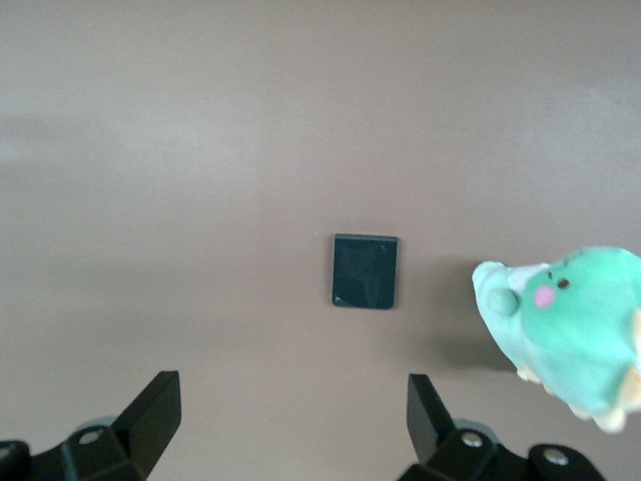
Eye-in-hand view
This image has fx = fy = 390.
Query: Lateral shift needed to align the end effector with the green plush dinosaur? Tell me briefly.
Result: Probably 18.7 centimeters to the right.
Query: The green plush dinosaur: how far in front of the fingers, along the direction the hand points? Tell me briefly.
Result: 11.3 centimeters along the approach axis.
